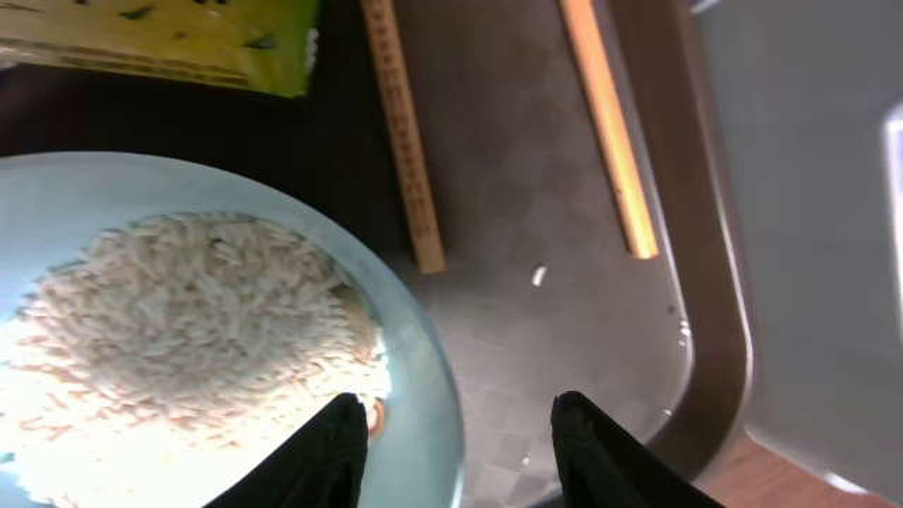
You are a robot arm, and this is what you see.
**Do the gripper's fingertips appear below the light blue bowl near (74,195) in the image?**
Yes.

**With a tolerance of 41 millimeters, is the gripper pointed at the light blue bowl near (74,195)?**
No.

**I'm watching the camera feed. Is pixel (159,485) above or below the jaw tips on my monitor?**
Below.

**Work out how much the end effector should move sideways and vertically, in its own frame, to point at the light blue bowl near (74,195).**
Left 77 millimeters and up 42 millimeters.

